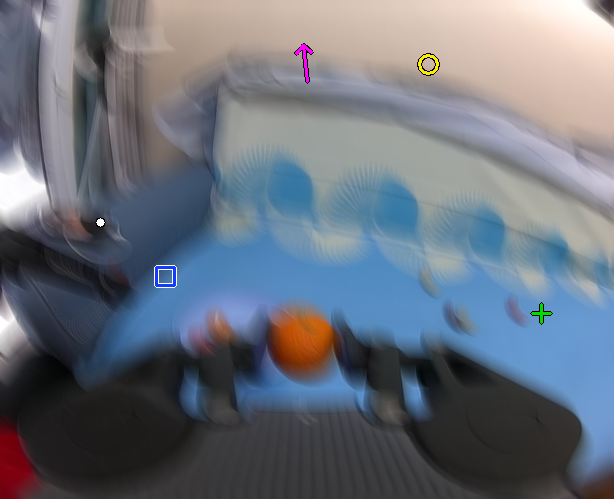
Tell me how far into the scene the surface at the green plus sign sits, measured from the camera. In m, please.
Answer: It's about 0.534 m away.
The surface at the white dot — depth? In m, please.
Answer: It's about 0.424 m away.
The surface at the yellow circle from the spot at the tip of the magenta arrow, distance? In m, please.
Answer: They're about 0.420 m apart.
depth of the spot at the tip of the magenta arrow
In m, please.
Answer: 0.776 m, roughly.
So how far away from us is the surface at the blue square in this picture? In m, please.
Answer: 0.564 m from the camera.
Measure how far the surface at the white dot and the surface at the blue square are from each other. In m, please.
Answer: 0.190 m or so.
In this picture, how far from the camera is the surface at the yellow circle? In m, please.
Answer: The depth is 0.720 m.
